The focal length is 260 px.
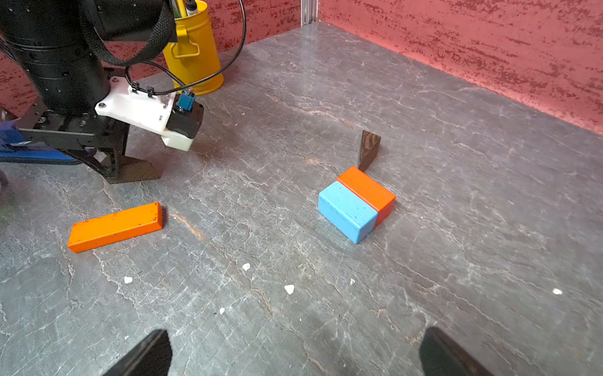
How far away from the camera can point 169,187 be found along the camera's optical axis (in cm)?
32.7

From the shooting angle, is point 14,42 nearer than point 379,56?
Yes

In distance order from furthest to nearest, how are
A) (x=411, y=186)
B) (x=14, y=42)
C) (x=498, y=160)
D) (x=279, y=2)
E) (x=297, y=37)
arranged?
(x=279, y=2), (x=297, y=37), (x=498, y=160), (x=411, y=186), (x=14, y=42)

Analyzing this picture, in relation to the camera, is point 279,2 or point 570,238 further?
point 279,2

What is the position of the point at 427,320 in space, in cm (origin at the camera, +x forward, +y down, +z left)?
(22.5, 10.7, -10.8)

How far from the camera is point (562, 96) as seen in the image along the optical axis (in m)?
0.426

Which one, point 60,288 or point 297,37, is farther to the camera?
point 297,37

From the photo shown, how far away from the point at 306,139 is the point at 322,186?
9.1 centimetres

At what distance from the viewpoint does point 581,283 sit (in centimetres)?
24.6

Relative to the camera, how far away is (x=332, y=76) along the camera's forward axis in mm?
513

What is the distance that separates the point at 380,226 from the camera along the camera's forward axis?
0.288 meters

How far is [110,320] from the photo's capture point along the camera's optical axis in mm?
222

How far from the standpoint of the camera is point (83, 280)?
0.246m

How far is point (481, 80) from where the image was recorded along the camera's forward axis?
1.650ft

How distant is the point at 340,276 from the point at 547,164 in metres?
0.313

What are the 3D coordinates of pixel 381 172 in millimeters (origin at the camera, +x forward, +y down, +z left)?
(342, -18, -102)

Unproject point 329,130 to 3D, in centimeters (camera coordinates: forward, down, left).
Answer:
(40.2, -8.1, -4.2)

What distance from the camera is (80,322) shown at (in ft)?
0.724

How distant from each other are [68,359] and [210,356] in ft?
0.387

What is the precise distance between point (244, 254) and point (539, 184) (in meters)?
0.358

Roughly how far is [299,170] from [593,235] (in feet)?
1.045

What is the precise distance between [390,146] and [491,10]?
0.291m

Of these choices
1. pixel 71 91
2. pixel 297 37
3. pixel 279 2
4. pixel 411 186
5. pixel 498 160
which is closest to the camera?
pixel 71 91
